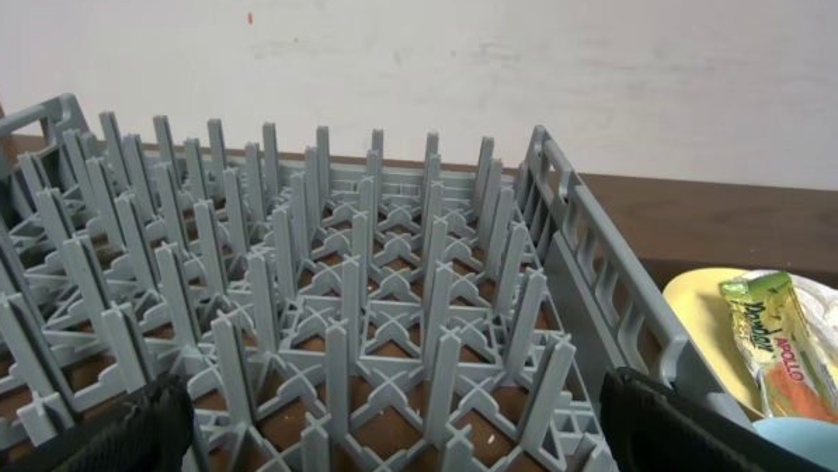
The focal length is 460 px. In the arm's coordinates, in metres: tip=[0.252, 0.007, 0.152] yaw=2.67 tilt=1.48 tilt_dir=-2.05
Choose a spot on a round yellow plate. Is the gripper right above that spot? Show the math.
Round yellow plate: at (692, 297)
Where the gripper would land: below the picture
Error right in the picture ≈ 0.266 m
Error up in the picture ≈ 0.232 m
Picture right, in the arm's axes = (cos(yaw), sin(yaw)) = (cos(2.67), sin(2.67)) = (-0.891, 0.454)
Picture up, in the arm's axes = (-sin(yaw), cos(yaw)) = (-0.454, -0.891)
Move = error right × picture right + error up × picture up = 0.266 × (-0.891, 0.454) + 0.232 × (-0.454, -0.891) = (-0.342, -0.086) m
New position = tip + move = (0.252, 0.007) + (-0.342, -0.086) = (-0.090, -0.079) m
Distance to move = √((-0.342)² + (-0.086)²) = 0.353 m
Lined up (within 0.02 m)? 0.353 ≥ 0.02, so no
